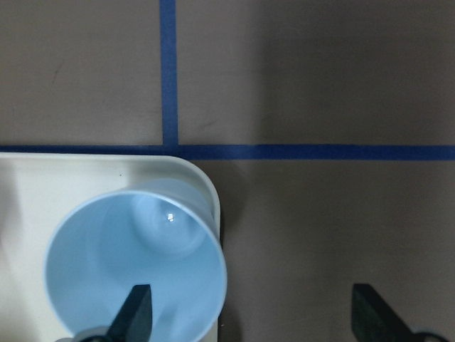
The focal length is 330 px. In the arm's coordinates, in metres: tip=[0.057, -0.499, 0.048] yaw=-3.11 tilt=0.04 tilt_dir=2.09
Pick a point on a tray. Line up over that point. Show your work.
Tray: pixel (72, 179)
Spot straight below the gripper: (246, 243)
Error right in the image: about -0.113 m
Error up in the image: about 0.048 m
Image right, in the arm's axes = (cos(yaw), sin(yaw)) = (cos(-3.11), sin(-3.11)) = (-1.000, -0.032)
Image up, in the arm's axes = (-sin(yaw), cos(yaw)) = (0.032, -1.000)
Move = error right * image right + error up * image up = -0.113 * (-1.000, -0.032) + 0.048 * (0.032, -1.000) = (0.115, -0.044) m
New position = tip + move = (0.057, -0.499) + (0.115, -0.044) = (0.172, -0.543) m
Length of the move = sqrt(0.115^2 + (-0.044)^2) = 0.123 m
Lined up before the move (within 0.02 m)? 0.123 >= 0.02, so no
